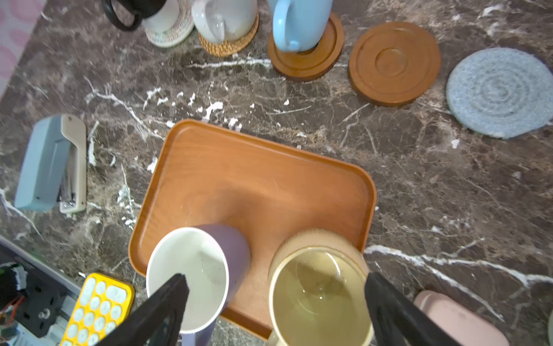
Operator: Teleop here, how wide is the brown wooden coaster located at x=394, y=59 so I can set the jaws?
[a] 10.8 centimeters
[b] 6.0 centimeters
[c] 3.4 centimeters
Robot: a
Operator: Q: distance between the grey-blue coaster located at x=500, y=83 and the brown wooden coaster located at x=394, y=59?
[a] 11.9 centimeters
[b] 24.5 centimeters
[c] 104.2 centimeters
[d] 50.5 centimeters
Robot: a
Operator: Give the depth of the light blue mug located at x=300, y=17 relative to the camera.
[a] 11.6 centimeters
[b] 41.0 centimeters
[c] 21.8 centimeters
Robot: c
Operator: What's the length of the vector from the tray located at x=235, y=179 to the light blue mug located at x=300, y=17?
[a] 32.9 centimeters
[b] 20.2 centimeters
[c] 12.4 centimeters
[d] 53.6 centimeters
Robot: b
